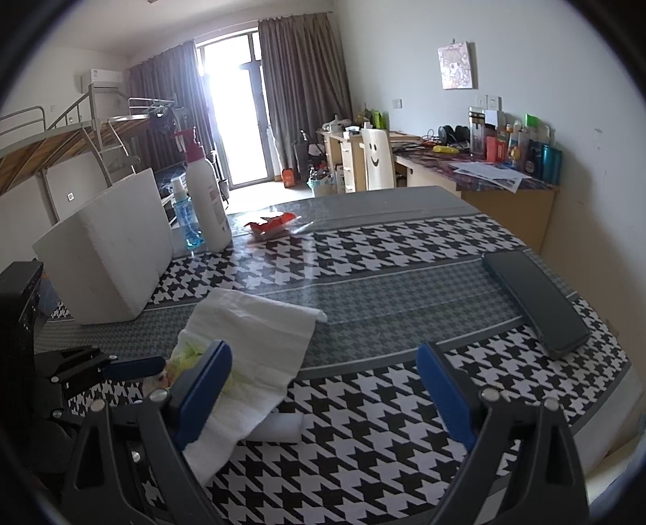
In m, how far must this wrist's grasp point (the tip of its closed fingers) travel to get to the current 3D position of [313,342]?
0.080

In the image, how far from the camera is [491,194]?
528mm

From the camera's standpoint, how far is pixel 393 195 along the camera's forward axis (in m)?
0.472

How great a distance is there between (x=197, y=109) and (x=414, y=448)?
4025mm

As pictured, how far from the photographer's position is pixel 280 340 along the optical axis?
18.7 cm

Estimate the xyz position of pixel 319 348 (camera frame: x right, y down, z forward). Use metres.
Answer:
(-0.004, 0.061, 0.200)

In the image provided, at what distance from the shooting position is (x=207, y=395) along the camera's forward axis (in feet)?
0.265

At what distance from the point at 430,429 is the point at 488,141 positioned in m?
1.095

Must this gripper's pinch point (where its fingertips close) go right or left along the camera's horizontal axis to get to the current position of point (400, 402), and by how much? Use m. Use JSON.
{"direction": "right", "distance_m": 0.053}

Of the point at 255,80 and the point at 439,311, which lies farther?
the point at 255,80

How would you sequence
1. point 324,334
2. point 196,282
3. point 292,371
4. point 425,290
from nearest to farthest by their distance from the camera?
point 292,371
point 324,334
point 425,290
point 196,282

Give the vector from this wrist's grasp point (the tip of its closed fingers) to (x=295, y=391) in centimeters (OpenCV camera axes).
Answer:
(-2.2, 5.0, 4.0)

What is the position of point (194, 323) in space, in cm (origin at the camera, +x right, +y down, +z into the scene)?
(-11.5, 4.3, 19.6)

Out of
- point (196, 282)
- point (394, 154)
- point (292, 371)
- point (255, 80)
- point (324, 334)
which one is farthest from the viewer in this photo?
point (255, 80)

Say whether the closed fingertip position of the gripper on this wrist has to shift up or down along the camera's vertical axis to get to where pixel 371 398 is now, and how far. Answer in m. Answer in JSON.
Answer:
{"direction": "down", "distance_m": 0.050}

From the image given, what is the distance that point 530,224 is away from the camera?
0.645 m

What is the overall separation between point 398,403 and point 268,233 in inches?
11.34

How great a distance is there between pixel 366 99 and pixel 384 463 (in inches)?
125.37

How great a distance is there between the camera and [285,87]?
2741mm

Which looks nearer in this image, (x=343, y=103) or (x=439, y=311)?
(x=439, y=311)

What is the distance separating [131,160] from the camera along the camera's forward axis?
1.402 m

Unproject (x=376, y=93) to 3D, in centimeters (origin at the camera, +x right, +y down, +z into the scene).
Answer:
(55.6, -192.0, 205.7)

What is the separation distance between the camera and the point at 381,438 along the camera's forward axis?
0.132m

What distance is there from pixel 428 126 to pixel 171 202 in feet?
9.517

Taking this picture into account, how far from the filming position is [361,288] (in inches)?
10.07

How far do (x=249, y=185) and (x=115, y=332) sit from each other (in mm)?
3819

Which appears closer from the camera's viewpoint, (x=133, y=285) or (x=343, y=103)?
(x=133, y=285)
